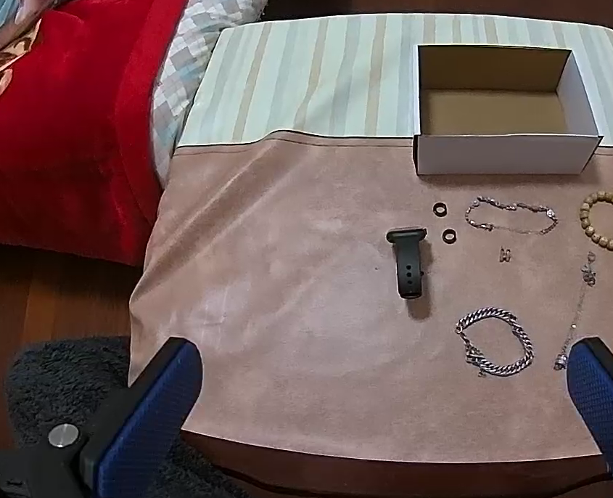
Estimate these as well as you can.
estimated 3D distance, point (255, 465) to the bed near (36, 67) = 65.5 centimeters
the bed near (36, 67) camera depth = 58.5 centimeters
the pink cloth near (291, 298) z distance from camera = 42.2 centimeters
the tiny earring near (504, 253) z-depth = 38.8 centimeters
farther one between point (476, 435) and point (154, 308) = Point (154, 308)
